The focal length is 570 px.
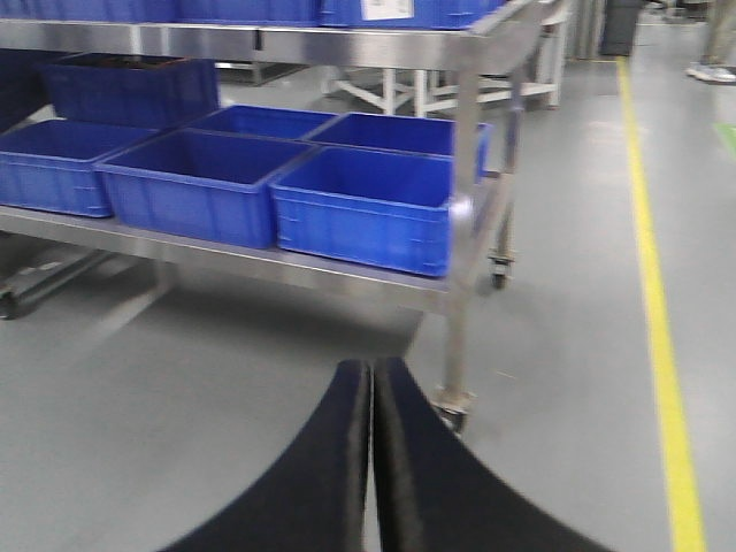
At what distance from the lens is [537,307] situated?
1819 millimetres

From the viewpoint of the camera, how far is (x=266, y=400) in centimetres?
147.3

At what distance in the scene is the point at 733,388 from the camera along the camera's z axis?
1.482m

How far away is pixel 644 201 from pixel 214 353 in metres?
1.967

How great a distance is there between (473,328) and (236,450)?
76.6 cm

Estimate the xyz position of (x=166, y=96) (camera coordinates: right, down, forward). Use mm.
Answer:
(-601, -488, 1721)

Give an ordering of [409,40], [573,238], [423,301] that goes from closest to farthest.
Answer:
1. [409,40]
2. [423,301]
3. [573,238]

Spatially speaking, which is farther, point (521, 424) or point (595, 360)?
point (595, 360)

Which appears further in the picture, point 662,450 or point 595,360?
point 595,360

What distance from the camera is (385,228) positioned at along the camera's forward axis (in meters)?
1.227

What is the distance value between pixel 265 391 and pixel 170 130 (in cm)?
81.4

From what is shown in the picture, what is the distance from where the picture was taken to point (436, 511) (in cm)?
6.6

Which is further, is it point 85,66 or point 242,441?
point 85,66

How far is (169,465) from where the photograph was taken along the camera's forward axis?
1.288 meters

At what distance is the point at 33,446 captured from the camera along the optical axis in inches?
52.93

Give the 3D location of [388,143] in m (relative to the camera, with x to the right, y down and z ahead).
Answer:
(0.067, -0.361, 1.779)

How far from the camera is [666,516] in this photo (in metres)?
1.148

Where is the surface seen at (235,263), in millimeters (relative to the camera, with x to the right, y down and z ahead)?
(-308, 13, 1339)

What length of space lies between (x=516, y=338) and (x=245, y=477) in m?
0.856

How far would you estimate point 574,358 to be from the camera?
1.593m

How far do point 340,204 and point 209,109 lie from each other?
0.934m

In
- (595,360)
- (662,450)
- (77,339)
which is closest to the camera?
(662,450)

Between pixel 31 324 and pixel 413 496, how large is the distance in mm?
2004
